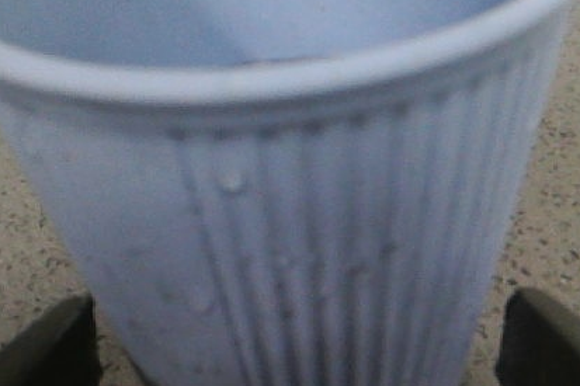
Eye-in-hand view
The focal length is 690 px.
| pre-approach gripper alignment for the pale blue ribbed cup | Left 0 centimetres; up 4 centimetres. |
